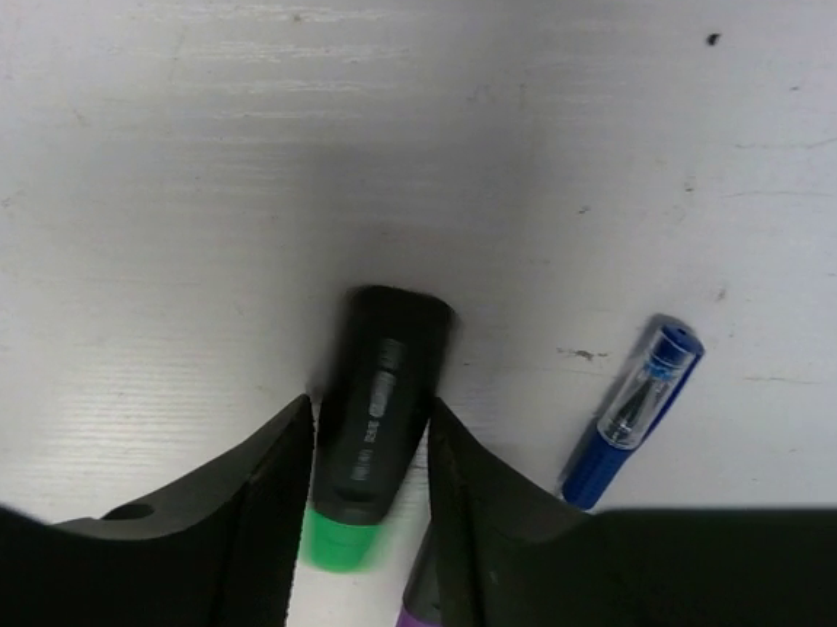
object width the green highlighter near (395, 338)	1.0 in.
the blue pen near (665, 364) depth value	4.9 in.
